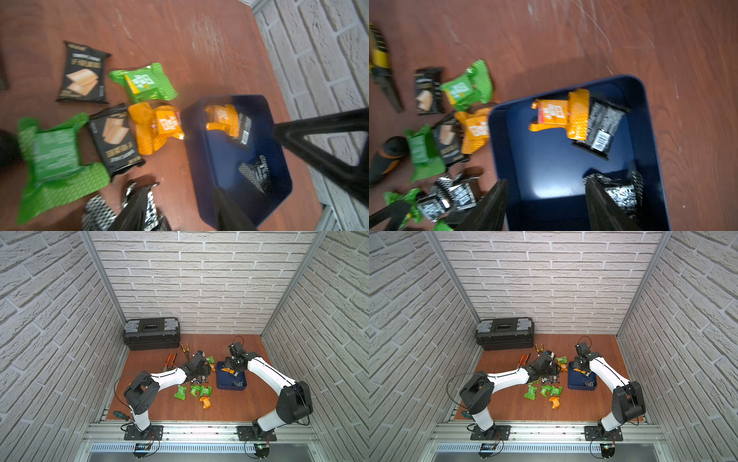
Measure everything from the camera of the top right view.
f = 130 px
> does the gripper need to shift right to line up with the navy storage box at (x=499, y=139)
nope
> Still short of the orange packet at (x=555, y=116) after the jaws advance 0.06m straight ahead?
yep
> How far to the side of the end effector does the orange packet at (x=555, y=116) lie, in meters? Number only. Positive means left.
-0.007
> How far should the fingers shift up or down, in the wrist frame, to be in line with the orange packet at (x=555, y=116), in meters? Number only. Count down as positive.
-0.005
